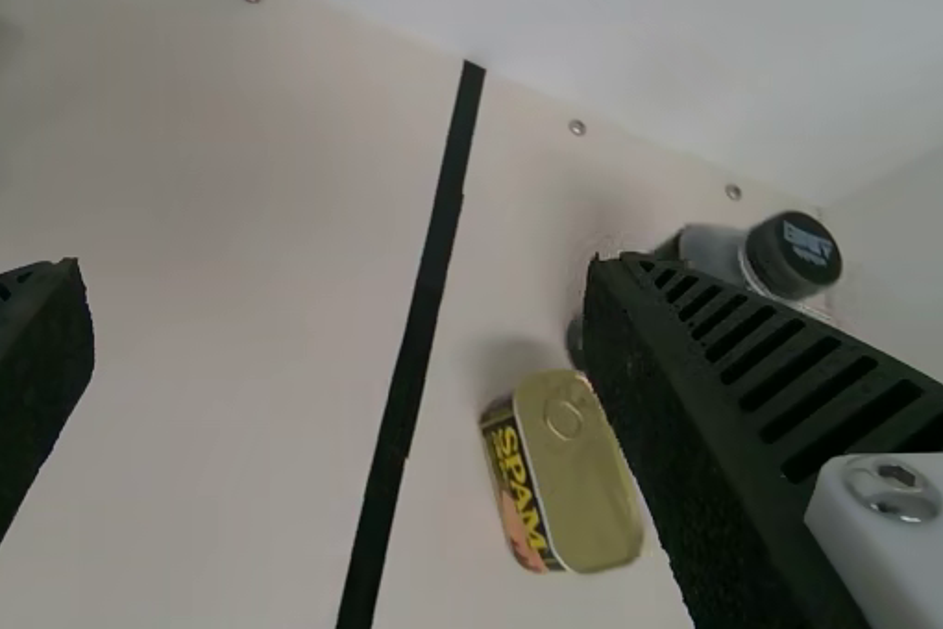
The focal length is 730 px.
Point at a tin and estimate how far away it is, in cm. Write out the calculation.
Location: (594, 461)
Opposite edges: (537, 372), (584, 572)
Apparent span = √((584 − 537)² + (572 − 372)²) = 205 px
Physical span ≈ 10.0 cm
Depth = focal length × physical span ÷ apparent span = 730 × 10.0 ÷ 205 = 35.6 cm
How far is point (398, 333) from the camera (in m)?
0.428
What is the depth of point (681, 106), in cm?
53.7
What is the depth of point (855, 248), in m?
0.549
